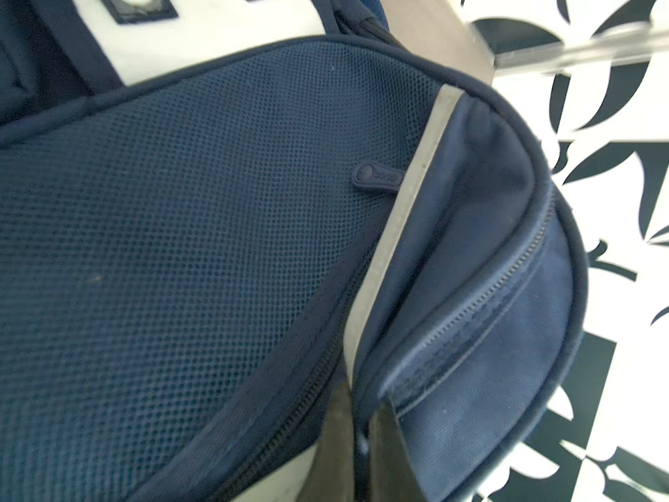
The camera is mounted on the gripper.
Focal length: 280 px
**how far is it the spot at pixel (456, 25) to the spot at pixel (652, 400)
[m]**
0.667 m

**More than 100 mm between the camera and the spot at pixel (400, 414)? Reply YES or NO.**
NO

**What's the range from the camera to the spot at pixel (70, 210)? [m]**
0.092 m

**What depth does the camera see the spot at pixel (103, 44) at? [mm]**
105 mm

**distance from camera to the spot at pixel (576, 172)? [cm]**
50.7 cm

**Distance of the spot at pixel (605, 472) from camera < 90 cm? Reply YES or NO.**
YES

